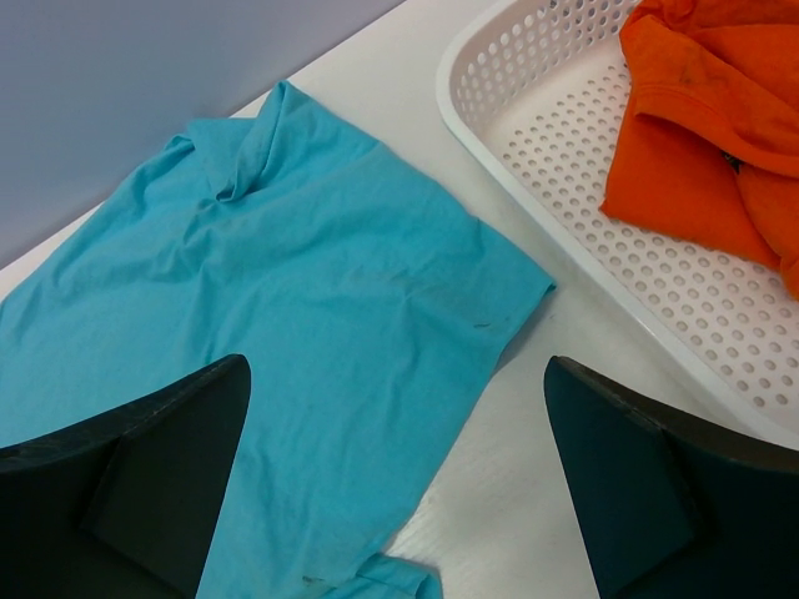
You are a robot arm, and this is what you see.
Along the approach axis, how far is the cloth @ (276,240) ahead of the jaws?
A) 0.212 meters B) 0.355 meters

A

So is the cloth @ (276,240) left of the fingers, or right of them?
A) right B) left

B

